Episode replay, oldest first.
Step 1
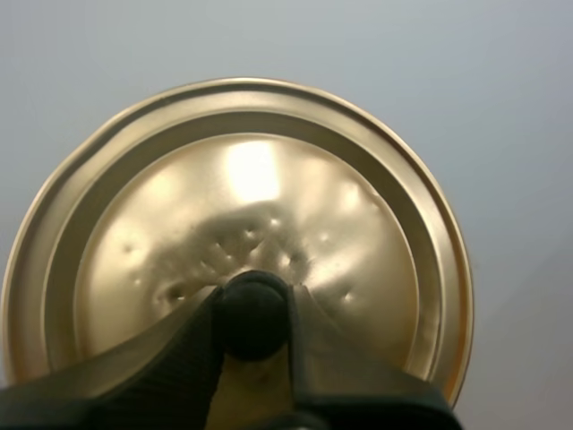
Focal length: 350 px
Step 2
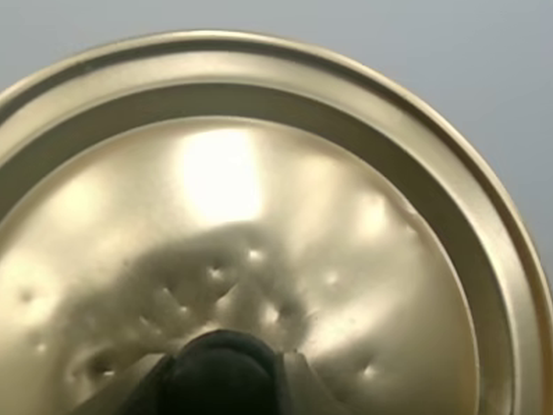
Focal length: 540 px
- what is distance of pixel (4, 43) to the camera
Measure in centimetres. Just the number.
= 28.4
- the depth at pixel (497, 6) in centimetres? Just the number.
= 32.8
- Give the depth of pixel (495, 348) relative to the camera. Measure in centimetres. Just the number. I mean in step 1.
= 41.1
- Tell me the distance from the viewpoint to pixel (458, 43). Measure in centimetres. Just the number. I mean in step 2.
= 32.1
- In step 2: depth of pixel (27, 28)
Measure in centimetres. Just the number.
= 28.5
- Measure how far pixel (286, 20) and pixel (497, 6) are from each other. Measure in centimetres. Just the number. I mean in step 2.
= 13.1
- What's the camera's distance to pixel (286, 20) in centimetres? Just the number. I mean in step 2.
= 30.2
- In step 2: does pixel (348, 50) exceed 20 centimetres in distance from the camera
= yes
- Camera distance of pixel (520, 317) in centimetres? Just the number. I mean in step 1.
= 40.7
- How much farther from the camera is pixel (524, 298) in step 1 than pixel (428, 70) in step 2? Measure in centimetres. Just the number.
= 8.8
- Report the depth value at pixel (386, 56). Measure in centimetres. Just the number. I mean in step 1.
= 31.5
